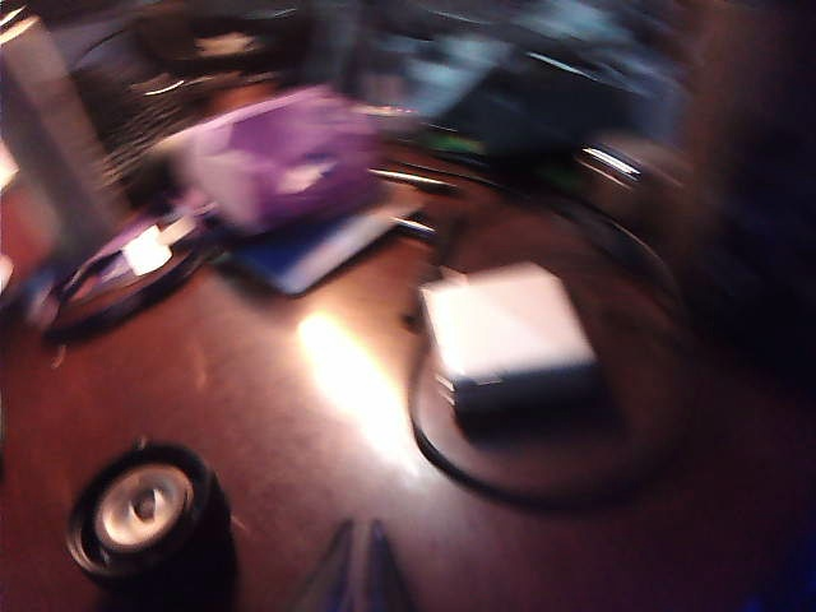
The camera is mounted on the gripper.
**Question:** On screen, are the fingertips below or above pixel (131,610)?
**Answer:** The fingertips appear above pixel (131,610) in the 2D image.

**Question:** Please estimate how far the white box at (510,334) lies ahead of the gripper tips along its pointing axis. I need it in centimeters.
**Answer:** 20.8 centimeters in the pointing direction.

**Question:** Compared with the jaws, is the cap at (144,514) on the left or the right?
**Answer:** Easy: left.

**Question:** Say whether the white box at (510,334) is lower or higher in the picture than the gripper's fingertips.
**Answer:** In the picture, the white box at (510,334) appears higher than the gripper's fingertips.

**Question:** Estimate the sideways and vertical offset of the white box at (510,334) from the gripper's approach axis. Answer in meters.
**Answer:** The gripper should go 0.058 meters to the right and 0.103 meters down.

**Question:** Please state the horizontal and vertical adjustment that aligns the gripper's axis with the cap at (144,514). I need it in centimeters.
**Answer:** The sideways and vertical offset from the gripper's axis to the cap at (144,514) is 11.1 centimeters to the left and 12.9 centimeters down.

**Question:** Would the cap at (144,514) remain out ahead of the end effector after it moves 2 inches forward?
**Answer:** Yep

